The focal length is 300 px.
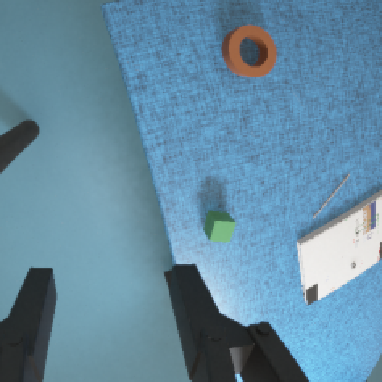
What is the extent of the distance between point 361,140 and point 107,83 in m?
0.982

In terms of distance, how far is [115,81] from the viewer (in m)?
1.107

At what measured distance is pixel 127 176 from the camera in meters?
1.266

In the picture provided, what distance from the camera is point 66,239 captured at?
1.296 metres

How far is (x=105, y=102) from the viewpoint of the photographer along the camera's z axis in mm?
1127

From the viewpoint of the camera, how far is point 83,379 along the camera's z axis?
1719 millimetres

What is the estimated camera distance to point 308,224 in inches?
15.69

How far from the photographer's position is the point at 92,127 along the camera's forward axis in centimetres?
115.0

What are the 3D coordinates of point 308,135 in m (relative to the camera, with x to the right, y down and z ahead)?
(0.145, -0.067, 0.347)

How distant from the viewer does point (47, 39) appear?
3.178 feet

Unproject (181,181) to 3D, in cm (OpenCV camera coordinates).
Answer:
(-1.0, -1.0, 32.5)

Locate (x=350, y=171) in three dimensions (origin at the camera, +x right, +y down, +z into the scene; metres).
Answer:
(0.226, -0.031, 0.386)

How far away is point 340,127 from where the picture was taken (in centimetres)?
35.6

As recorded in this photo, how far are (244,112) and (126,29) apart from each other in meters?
0.146
